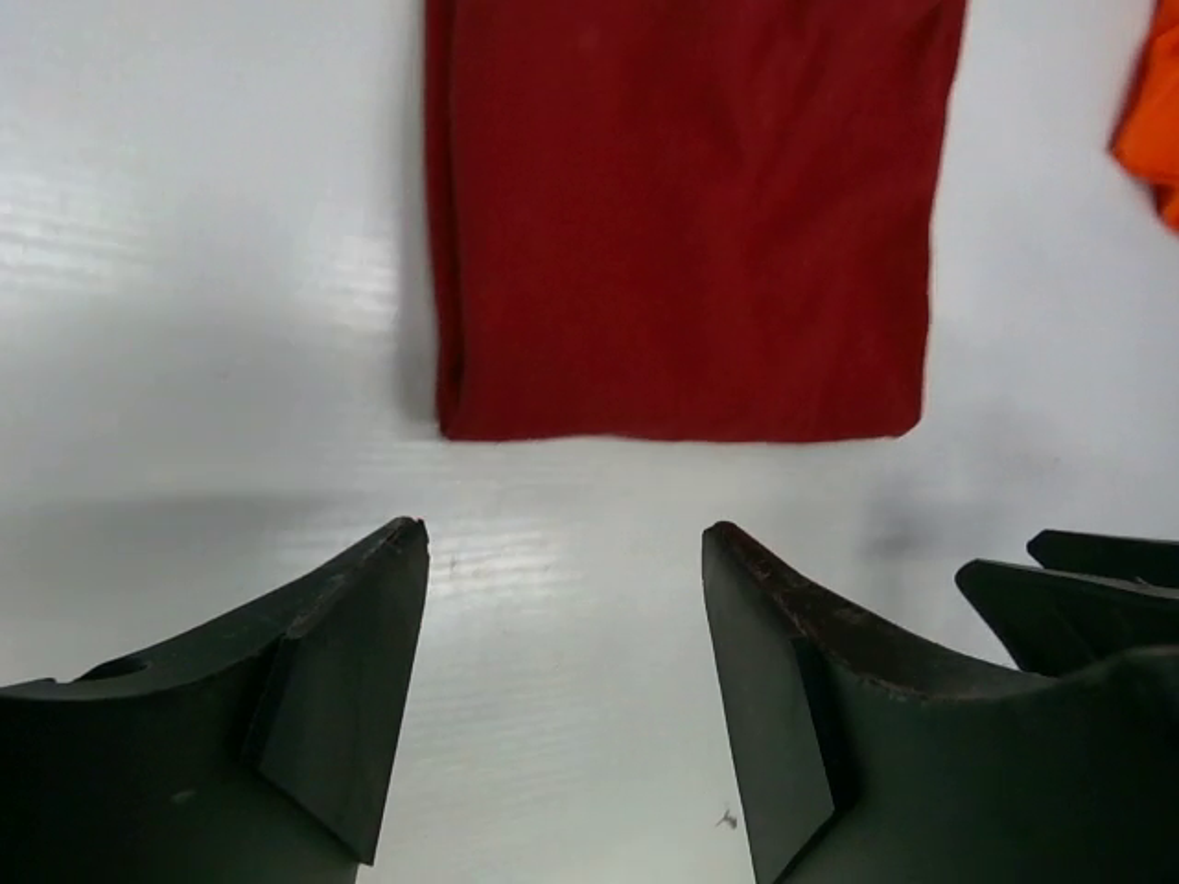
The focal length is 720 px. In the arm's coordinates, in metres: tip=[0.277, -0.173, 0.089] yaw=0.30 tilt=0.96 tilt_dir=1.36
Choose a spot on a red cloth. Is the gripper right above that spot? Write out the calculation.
Red cloth: at (682, 188)
Spot straight below the gripper: (429, 490)
Gap right in the picture ≈ 0.083 m
Gap up in the picture ≈ 0.095 m
Picture right, in the arm's axes = (cos(yaw), sin(yaw)) = (cos(0.30), sin(0.30)) = (0.955, 0.296)
Picture up, in the arm's axes = (-sin(yaw), cos(yaw)) = (-0.296, 0.955)
Move = gap right · picture right + gap up · picture up = 0.083 · (0.955, 0.296) + 0.095 · (-0.296, 0.955) = (0.051, 0.115) m
Goal = tip + move = (0.277, -0.173) + (0.051, 0.115) = (0.328, -0.058) m
Distance to move = √(0.051² + 0.115²) = 0.126 m
Lined up (within 0.02 m)? 0.126 ≥ 0.02, so no
